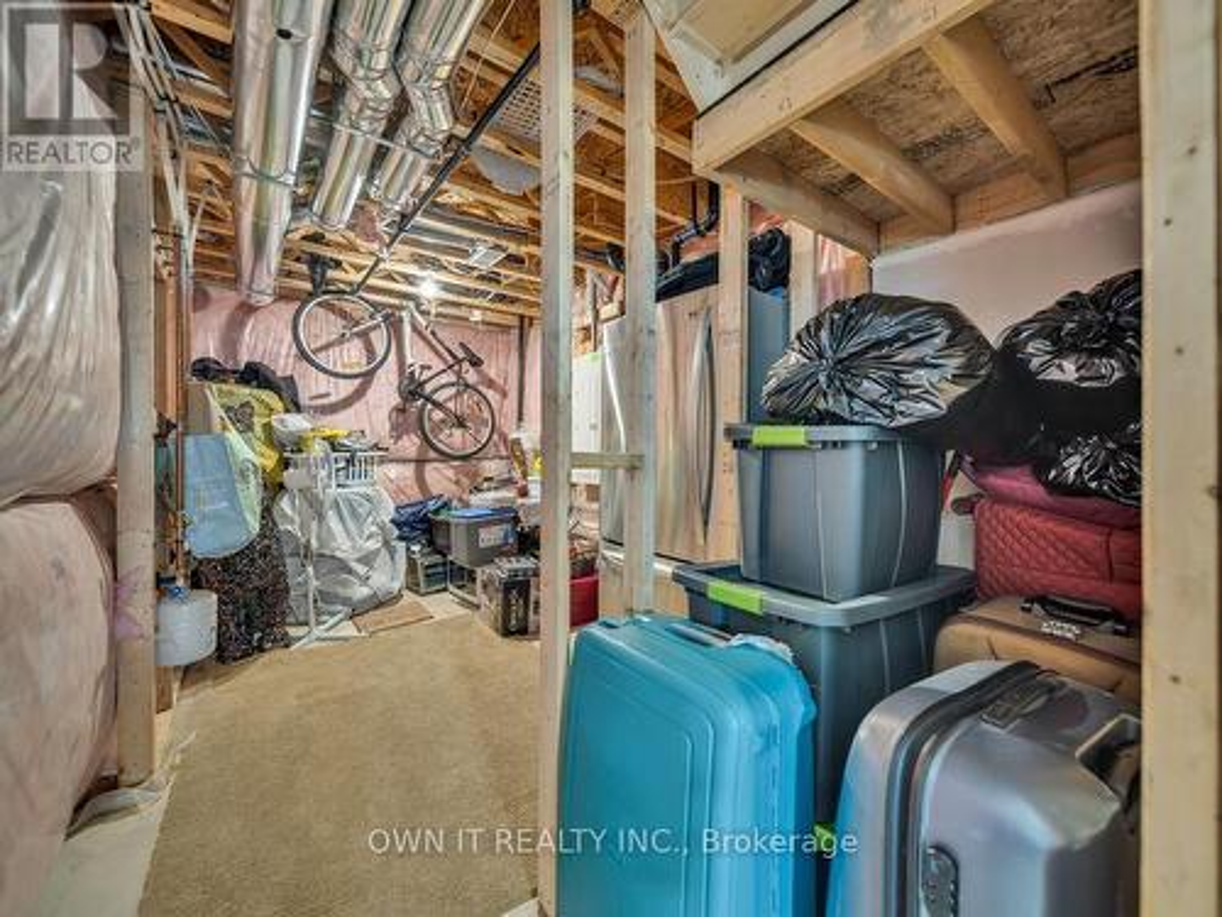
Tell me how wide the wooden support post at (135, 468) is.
0.1 meters
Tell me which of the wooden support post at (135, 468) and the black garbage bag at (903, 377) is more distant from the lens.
the wooden support post
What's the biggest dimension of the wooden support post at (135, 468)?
2.4 meters
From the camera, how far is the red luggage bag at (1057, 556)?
1.3 meters
